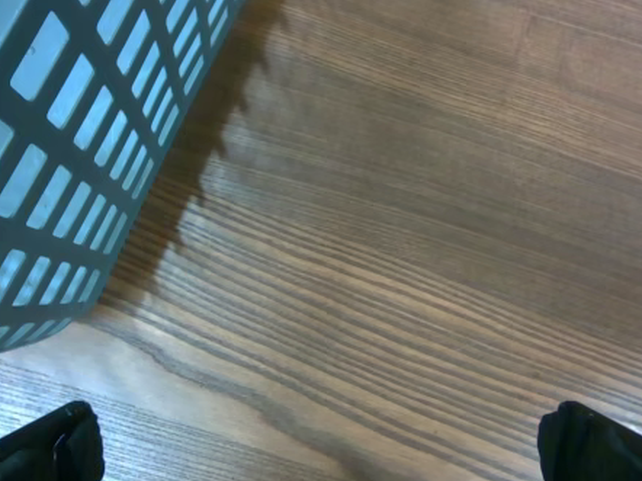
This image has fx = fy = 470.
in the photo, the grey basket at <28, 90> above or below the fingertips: Above.
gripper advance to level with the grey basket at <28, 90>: 3.4 in.
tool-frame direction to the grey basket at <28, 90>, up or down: Up.
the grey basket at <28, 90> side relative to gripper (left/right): Left.
